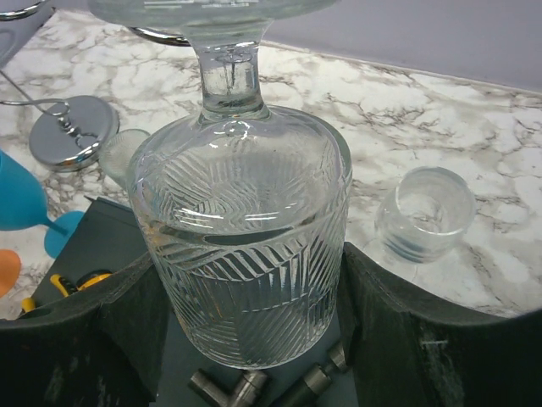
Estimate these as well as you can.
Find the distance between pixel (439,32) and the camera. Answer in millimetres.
482 mm
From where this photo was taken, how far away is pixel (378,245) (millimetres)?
418 mm
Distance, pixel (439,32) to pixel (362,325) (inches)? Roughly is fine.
20 in
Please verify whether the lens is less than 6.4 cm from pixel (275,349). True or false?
false
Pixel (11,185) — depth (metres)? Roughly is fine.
0.34 m
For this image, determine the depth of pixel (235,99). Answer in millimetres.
81 mm
